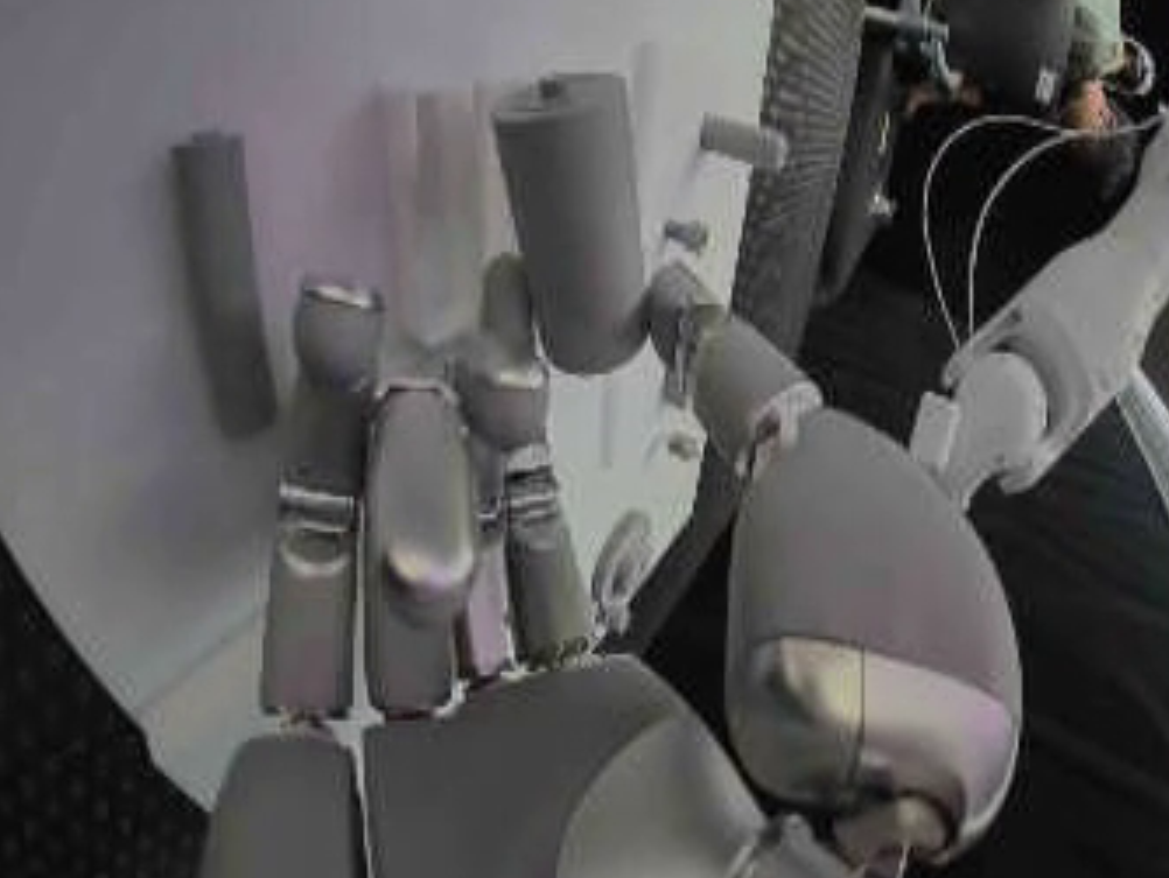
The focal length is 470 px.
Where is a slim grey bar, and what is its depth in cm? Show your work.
Pixel: (222, 278)
Edge pixels: (203, 133), (243, 439)
Size in pixels = √((243 - 203)² + (439 - 133)²) = 309 px
Real size ≈ 5.8 cm
Depth = focal length × real size / size in pixels = 470 × 5.8 / 309 = 8.8 cm
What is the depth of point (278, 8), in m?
0.074
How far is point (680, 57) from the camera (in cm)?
20.0
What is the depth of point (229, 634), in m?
0.101
